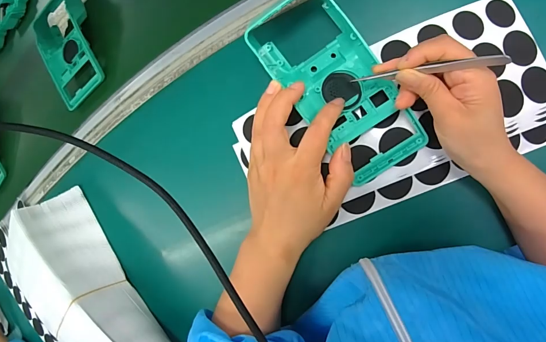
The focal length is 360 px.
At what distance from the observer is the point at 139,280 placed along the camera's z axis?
441 millimetres

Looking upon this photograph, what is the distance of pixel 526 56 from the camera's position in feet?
0.827

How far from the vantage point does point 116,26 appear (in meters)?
0.427

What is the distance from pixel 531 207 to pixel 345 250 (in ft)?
0.602

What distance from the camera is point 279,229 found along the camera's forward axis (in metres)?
0.305

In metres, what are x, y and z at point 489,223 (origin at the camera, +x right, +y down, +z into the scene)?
(0.204, 0.044, 0.287)

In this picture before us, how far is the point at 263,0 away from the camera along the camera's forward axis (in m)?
0.343

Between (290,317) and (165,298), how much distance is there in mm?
180

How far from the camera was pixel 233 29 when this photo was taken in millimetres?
358

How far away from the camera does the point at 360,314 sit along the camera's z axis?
21.1 cm

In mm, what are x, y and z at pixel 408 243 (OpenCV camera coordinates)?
(131, 69, 319)

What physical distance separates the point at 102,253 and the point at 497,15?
20.76 inches

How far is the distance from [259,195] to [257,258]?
55mm

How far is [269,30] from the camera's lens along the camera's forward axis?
0.340m

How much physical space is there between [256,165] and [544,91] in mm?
271

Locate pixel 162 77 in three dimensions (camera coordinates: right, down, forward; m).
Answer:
(-0.131, -0.112, 0.393)

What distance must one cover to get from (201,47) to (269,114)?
15.2 centimetres

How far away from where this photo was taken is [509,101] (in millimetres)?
262
